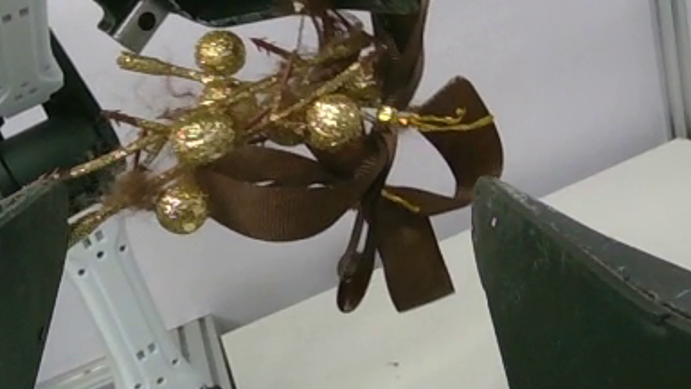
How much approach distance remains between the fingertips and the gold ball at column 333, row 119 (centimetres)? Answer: 1.6
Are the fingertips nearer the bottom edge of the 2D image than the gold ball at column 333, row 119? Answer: yes
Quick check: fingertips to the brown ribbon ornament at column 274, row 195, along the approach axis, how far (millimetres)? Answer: 7
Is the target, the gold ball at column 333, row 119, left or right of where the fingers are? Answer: right
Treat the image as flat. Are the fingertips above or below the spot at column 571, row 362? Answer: above
